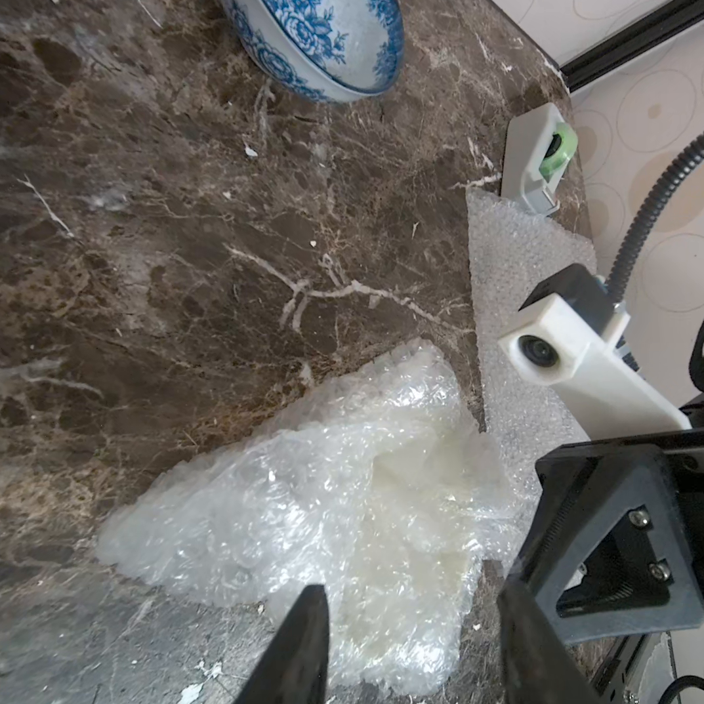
The estimated length of the tape dispenser is 4.4 inches.
The direct distance between the blue-patterned bowl at x=312, y=26 and the tape dispenser at x=538, y=163 works out to 10.3 inches.
The true width of the tape dispenser is 2.7 inches.
